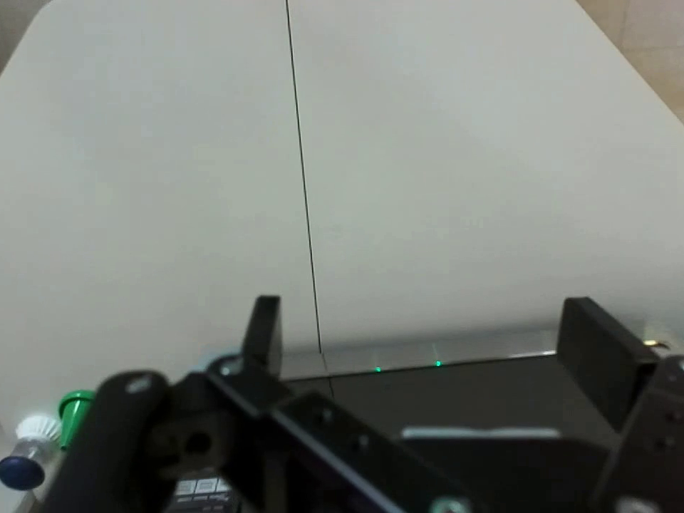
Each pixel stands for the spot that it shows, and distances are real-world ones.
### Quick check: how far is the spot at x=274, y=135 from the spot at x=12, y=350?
44.7 centimeters

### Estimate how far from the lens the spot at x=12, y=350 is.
65.8 centimeters

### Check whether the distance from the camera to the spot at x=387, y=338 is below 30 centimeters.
no

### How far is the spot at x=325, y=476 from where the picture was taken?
8.1 centimeters

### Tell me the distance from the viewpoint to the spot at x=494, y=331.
65.7 centimeters

